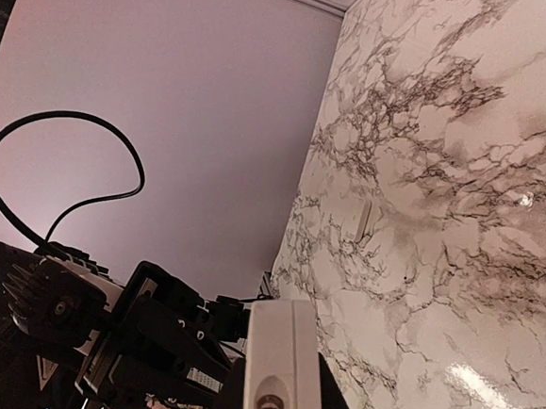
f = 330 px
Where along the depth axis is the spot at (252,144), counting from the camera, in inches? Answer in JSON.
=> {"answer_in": 30.9}
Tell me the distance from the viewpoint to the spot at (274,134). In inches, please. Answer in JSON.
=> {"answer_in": 31.1}
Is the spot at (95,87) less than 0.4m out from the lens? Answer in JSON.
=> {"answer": false}
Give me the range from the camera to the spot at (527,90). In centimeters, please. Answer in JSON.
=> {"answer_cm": 17.8}
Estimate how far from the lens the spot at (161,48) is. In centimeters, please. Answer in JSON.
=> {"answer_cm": 71.5}
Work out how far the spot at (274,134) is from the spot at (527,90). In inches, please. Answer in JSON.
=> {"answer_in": 25.4}
